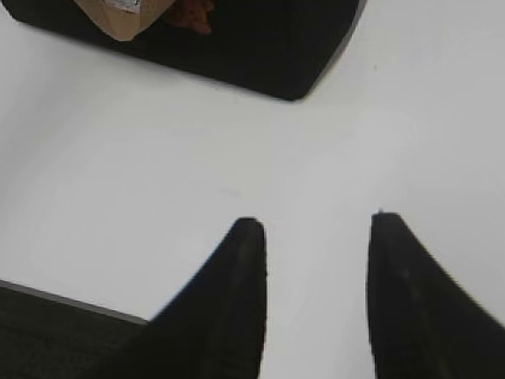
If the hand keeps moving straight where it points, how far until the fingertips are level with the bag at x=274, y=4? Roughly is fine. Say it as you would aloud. twenty-seven centimetres
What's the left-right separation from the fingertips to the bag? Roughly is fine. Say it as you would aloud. two centimetres to the left
